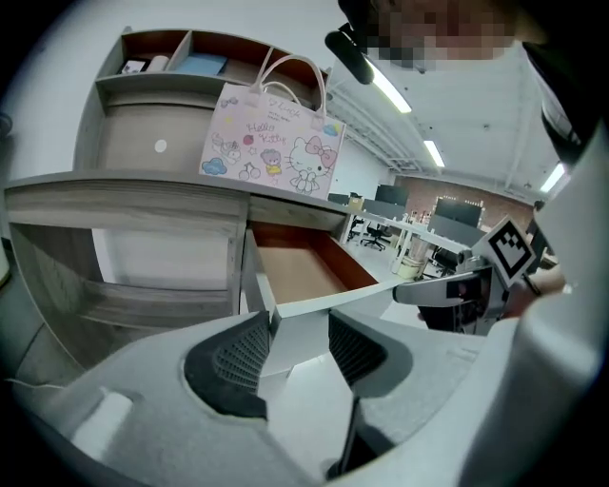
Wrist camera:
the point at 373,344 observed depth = 2.2 in
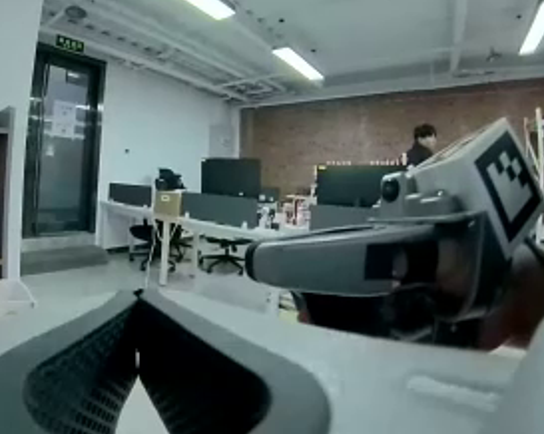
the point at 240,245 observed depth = 162.3 in
